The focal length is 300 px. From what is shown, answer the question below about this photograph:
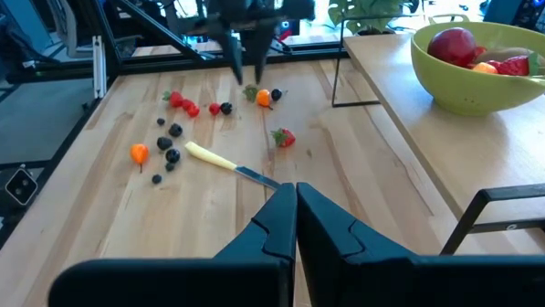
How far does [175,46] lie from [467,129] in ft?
2.182

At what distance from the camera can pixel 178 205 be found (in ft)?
1.452

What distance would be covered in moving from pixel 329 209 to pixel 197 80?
0.705m

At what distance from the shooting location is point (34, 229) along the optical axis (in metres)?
0.416

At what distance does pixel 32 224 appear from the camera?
0.423 metres

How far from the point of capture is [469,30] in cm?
33.5

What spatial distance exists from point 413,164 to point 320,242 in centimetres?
46.7

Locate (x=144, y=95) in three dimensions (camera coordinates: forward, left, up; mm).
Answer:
(688, 299, 136)

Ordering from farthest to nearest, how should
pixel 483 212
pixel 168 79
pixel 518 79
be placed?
pixel 168 79 > pixel 518 79 > pixel 483 212

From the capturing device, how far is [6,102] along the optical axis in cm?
224.2

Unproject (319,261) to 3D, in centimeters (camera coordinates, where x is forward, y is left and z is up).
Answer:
(7.7, -1.2, -2.8)

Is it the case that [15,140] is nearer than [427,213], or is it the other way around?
[427,213]

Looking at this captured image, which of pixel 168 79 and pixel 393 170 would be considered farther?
pixel 168 79

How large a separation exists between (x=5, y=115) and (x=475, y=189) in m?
2.831

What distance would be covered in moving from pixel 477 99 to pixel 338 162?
0.241 meters

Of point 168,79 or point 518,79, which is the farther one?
point 168,79

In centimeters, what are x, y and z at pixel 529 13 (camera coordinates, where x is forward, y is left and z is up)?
(264.7, -233.4, 126.9)

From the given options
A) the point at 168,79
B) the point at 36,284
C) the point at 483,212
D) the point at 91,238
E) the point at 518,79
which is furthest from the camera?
the point at 168,79

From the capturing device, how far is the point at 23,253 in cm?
38.8

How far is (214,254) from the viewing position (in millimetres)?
380

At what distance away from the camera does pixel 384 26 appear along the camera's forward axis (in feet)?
1.979

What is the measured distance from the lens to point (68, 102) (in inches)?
87.23

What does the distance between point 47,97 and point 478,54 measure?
9.250ft
